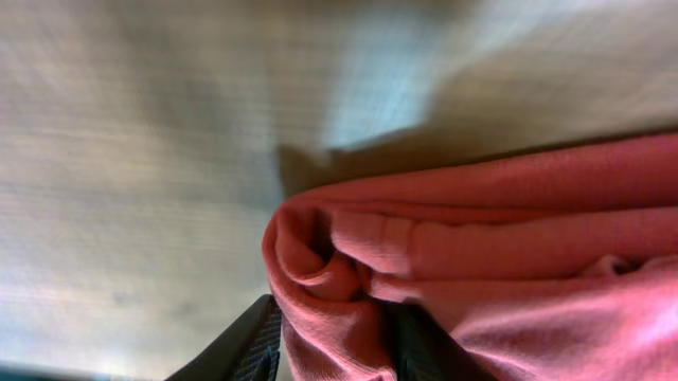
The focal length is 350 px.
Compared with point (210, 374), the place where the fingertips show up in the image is higher.
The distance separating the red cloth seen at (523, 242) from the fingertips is 0.05 m.
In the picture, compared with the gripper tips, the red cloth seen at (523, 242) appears higher.
